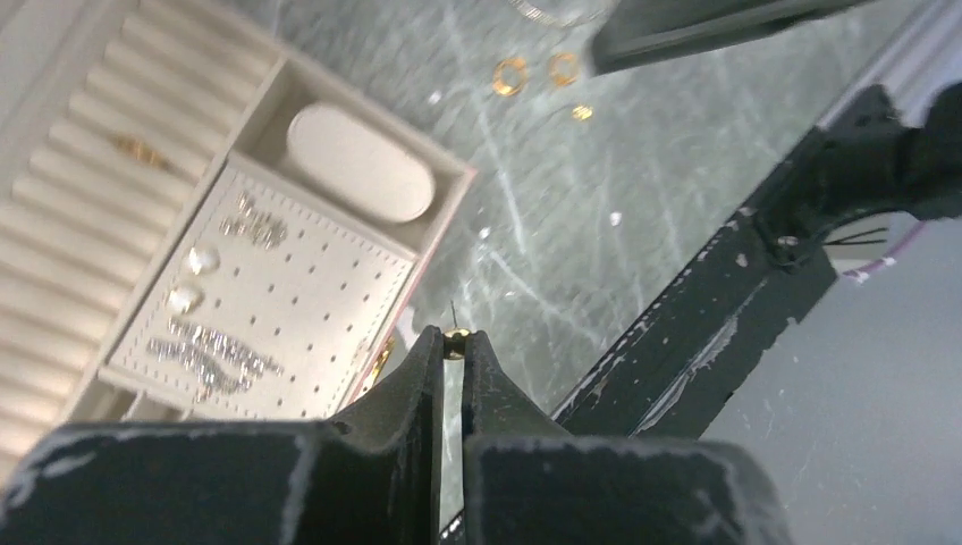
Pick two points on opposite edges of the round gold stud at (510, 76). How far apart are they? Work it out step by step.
Real size: about 2.5 cm
Edge pixels: (510, 58), (510, 94)
Size in pixels = 94 - 58 = 36 px
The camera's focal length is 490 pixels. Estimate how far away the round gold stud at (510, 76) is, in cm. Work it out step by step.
Depth = focal length * real size / size in pixels = 490 * 2.5 / 36 = 34.0 cm
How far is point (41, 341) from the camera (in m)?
0.204
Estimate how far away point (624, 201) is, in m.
0.375
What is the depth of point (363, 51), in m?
0.306
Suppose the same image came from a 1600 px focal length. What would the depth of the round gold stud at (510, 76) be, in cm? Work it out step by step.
Depth = focal length * real size / size in pixels = 1600 * 2.5 / 36 = 111.1 cm
